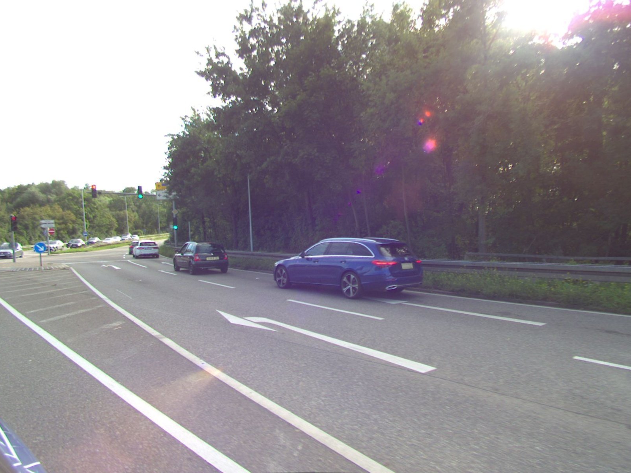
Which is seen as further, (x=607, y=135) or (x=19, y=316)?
(x=607, y=135)

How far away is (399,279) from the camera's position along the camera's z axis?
8470 millimetres

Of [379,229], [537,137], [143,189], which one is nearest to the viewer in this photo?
[537,137]

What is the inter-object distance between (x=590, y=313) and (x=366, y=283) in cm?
430

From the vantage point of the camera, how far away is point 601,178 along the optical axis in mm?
11999

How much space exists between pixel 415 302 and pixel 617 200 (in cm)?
762

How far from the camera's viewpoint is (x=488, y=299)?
30.0ft

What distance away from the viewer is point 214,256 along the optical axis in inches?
633

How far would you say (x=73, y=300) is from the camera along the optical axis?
10197 millimetres

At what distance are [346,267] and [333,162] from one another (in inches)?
294

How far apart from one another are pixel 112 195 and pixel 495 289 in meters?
34.0

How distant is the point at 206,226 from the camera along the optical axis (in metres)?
43.2

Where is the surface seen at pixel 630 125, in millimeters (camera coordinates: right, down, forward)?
(9437, -3254, 11887)

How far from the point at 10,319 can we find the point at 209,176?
21.2 metres

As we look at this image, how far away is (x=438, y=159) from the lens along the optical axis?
1824 centimetres

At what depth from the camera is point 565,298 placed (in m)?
8.03

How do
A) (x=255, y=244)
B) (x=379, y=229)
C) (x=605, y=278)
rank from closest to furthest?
(x=605, y=278) < (x=379, y=229) < (x=255, y=244)

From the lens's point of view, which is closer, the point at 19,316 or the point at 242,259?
the point at 19,316

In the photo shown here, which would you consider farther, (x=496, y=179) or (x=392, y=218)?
(x=392, y=218)

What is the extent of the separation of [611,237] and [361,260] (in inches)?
369

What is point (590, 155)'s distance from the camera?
13.0 metres

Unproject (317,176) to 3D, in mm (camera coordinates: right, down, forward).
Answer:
(79, -2358, 15965)

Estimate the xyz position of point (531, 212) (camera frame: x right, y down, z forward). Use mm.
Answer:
(8072, -867, 14778)
